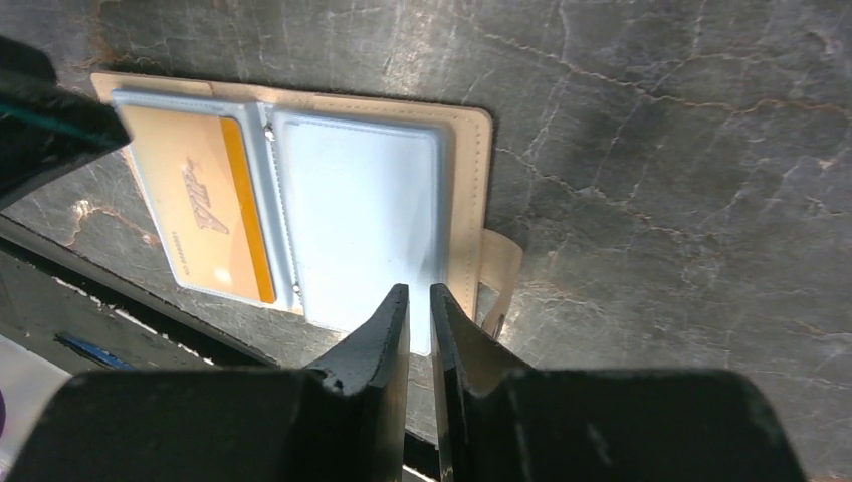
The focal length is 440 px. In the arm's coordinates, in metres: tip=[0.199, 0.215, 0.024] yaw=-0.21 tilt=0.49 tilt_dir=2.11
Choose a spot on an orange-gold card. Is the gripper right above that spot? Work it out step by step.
Orange-gold card: at (187, 148)
Spot straight below the gripper: (432, 273)
Gap right in the image ≈ -0.098 m
Gap up in the image ≈ 0.037 m
Image right, in the arm's axes = (cos(yaw), sin(yaw)) = (cos(-0.21), sin(-0.21)) = (0.978, -0.208)
Image up, in the arm's axes = (-sin(yaw), cos(yaw)) = (0.208, 0.978)
Move = gap right × image right + gap up × image up = -0.098 × (0.978, -0.208) + 0.037 × (0.208, 0.978) = (-0.088, 0.057) m
New position = tip + move = (0.199, 0.215) + (-0.088, 0.057) = (0.111, 0.272) m
Length of the move = √((-0.088)² + 0.057²) = 0.105 m
Lined up (within 0.02 m)? 0.105 ≥ 0.02, so no
